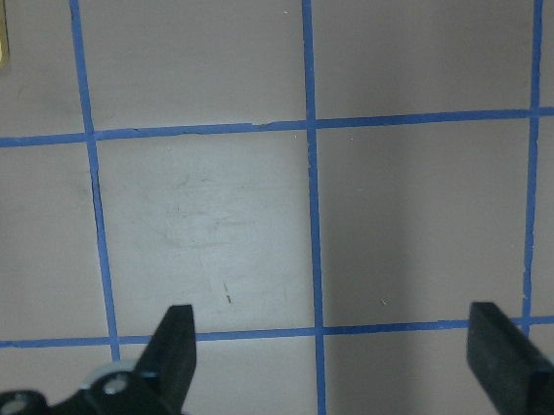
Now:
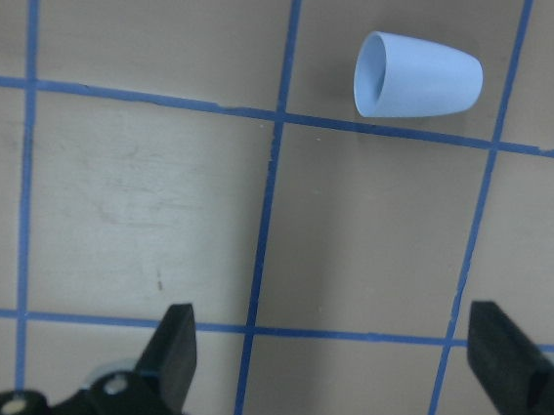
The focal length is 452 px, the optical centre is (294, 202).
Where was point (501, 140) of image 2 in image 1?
[541, 105]
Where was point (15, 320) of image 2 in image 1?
[109, 346]
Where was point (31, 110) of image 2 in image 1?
[95, 159]
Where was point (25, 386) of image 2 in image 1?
hidden
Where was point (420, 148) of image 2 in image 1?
[456, 129]
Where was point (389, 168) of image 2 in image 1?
[427, 154]
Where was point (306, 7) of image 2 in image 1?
[318, 17]
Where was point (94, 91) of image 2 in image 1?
[143, 132]
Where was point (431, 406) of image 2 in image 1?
hidden
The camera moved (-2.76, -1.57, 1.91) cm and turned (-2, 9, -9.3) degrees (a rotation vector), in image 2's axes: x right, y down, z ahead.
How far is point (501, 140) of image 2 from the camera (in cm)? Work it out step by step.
Same point in image 1: (541, 105)
Lens distortion: small
Corrected for the turn = (541, 105) rotated by (2, -9, 9.3) degrees = (469, 129)
Shift in x = 469 - 501 = -32 px
Pixels from centre = 469 - 294 = 175 px
Depth = (focal length * move right - pixels from centre * move ahead) / shift = (452 * (-2.76) - 175 * 1.91) / (-32) = (-1247.52 - 334.25) / (-32) = -1581.77 / (-32) = 49.4 cm
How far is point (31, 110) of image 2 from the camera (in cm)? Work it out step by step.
Same point in image 1: (95, 159)
Lens distortion: small
Corrected for the turn = (95, 159) rotated by (2, -9, 9.3) degrees = (14, 98)
Shift in x = 14 - 31 = -17 px
Pixels from centre = 14 - 294 = -280 px
Depth = (focal length * move right - pixels from centre * move ahead) / shift = (452 * (-2.76) - (-280) * 1.91) / (-17) = (-1247.52 - (-534.8)) / (-17) = -712.72 / (-17) = 41.9 cm
